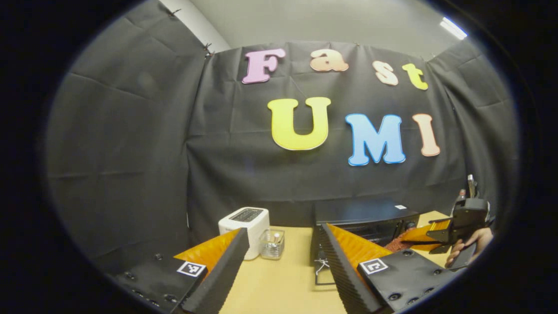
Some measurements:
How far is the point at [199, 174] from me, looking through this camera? 34.1 in
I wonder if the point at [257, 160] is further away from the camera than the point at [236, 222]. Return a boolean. true
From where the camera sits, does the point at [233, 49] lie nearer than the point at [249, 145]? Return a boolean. false
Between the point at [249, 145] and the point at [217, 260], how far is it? 32.0 in
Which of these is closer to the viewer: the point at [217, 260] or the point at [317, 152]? the point at [217, 260]
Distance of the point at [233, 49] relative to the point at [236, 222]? 57.3 in
